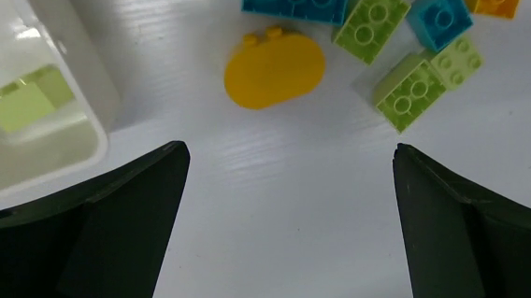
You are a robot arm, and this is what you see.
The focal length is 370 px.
Would moving the lime brick seen at (26,103) left or right bring it to the horizontal centre of the image?
right
If the camera-carrying gripper advances 0.079 m, do the fingertips stop short of the point even with the lime brick seen at (26,103)? Return a boolean.
false
